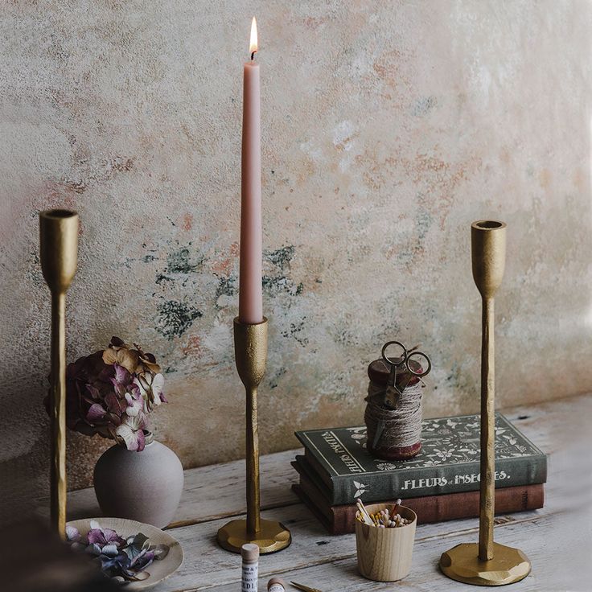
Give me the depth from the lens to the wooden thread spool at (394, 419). 1470 mm
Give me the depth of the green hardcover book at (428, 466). 1473 mm
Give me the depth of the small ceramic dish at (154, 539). 1397 mm
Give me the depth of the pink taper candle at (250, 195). 1347 mm
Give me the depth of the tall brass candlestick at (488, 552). 1397 mm
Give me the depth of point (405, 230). 1674 mm
